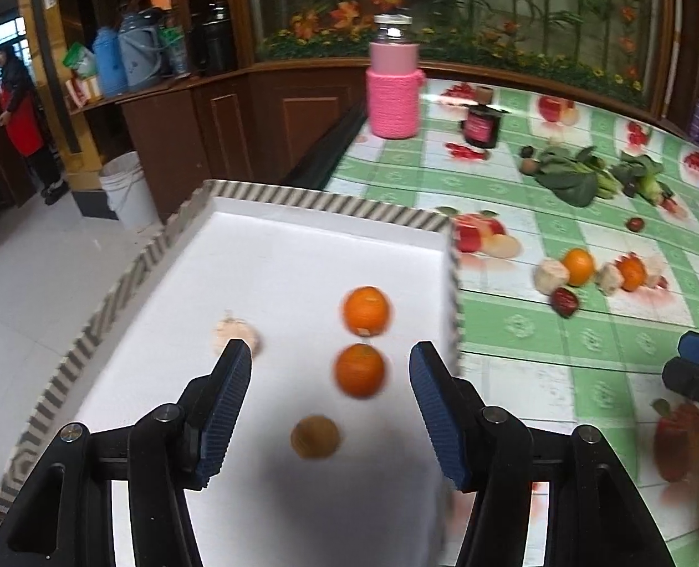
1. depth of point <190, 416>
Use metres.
0.074 metres.
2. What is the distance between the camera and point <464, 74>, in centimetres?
100.9 centimetres.
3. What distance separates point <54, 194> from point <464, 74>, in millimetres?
3027 millimetres.
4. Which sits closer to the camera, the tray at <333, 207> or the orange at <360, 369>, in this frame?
The orange.
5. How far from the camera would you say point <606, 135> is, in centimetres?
48.0 centimetres.
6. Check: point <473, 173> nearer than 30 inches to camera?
Yes.
